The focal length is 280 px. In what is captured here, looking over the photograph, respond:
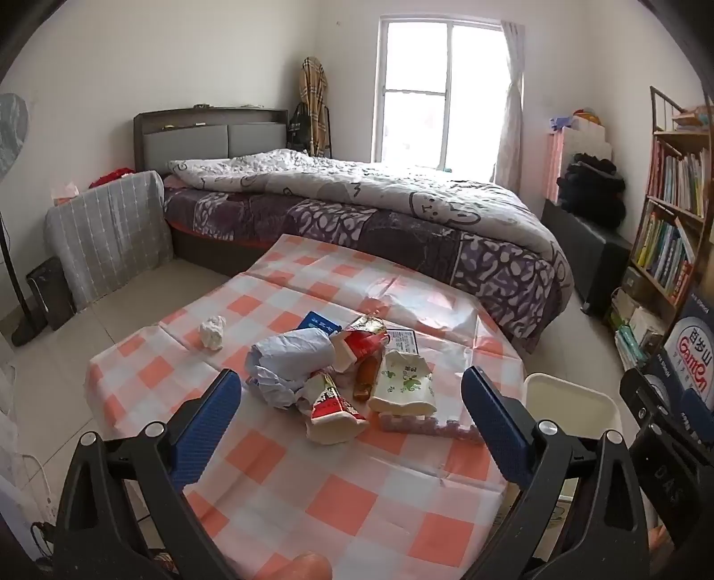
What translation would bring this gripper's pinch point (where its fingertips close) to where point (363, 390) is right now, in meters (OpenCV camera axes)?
(0.015, 0.090, 0.216)

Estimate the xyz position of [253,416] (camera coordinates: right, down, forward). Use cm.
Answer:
(-12.4, 15.2, 30.9)

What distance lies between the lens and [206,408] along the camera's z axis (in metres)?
0.078

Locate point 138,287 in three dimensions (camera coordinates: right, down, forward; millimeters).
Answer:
(-1041, -37, 1048)

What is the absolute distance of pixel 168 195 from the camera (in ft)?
3.799

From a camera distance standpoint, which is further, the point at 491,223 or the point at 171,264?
the point at 171,264

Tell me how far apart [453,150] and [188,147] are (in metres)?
2.301

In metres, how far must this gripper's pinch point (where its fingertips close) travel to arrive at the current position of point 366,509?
0.202

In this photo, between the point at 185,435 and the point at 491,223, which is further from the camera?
the point at 491,223

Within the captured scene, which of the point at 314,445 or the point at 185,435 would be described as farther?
the point at 314,445

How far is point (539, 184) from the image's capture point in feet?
6.328

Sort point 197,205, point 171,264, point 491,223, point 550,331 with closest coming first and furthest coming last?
point 491,223 → point 550,331 → point 197,205 → point 171,264

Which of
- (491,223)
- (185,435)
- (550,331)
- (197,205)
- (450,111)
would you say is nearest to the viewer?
(185,435)

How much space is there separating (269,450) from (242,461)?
0.036 m

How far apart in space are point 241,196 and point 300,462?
102.8 cm

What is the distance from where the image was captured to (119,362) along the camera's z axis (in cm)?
34.1

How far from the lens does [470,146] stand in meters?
2.179

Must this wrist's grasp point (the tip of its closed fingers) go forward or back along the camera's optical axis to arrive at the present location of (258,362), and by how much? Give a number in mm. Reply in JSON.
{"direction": "forward", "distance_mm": 155}

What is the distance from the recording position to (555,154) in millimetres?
1517

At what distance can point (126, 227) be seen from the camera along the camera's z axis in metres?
0.984

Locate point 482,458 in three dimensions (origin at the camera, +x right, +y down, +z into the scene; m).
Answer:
(0.158, 0.197, 0.261)

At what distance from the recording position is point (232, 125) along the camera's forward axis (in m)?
1.700

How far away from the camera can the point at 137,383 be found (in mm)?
316

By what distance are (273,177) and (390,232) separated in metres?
0.574

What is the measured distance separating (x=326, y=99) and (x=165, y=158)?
1.919 meters

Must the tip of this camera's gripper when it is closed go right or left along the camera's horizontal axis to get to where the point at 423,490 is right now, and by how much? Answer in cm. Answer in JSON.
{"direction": "right", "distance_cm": 7.8}

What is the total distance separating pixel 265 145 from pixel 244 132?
269 millimetres
